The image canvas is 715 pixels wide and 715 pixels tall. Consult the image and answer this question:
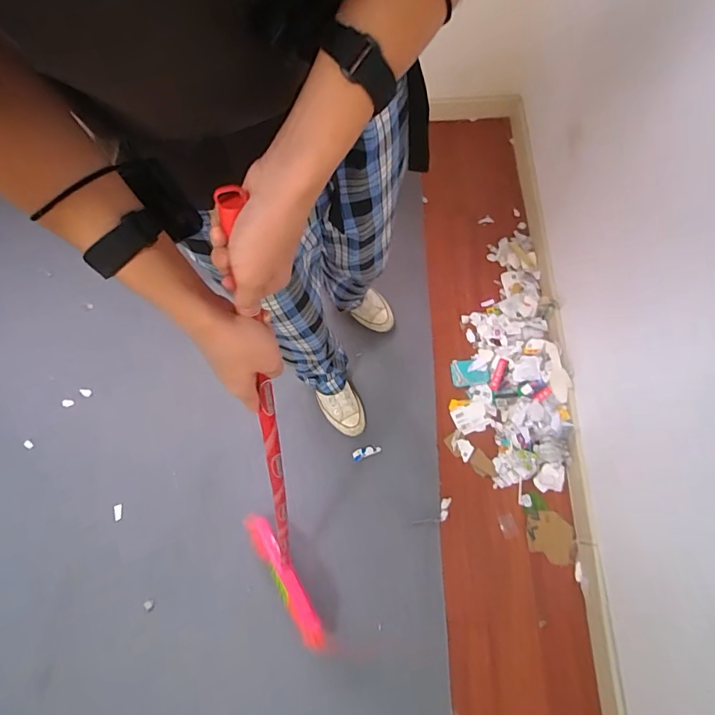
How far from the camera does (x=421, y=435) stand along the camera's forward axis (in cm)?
127.8

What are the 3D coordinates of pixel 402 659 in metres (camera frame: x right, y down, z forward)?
(0.115, 0.771, 1.117)

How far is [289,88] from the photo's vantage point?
34.4 centimetres

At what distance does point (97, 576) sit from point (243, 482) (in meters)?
0.436

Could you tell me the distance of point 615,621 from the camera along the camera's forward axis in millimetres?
1025

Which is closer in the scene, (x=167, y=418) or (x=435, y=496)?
(x=435, y=496)

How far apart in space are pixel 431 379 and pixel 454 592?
1.911ft

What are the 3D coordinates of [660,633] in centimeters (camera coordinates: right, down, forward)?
(60.8, 55.3, 87.7)

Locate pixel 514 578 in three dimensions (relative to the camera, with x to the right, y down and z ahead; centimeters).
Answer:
(41.8, 58.6, 116.2)

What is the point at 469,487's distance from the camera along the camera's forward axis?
4.031 ft

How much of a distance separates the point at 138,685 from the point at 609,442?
132.5 centimetres

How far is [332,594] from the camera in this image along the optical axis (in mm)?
1167

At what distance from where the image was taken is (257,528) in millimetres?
1158

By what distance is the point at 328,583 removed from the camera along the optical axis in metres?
1.175

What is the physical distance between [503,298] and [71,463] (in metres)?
1.408

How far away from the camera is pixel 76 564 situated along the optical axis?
46.75 inches

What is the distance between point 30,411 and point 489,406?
1.472 metres

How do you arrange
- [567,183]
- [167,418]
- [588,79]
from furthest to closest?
[167,418]
[567,183]
[588,79]

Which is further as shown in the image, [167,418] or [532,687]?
[167,418]

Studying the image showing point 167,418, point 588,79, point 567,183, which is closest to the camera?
point 588,79

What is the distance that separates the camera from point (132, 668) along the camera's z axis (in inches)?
44.49

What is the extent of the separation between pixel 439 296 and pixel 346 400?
478 millimetres

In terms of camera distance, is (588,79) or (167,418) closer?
(588,79)
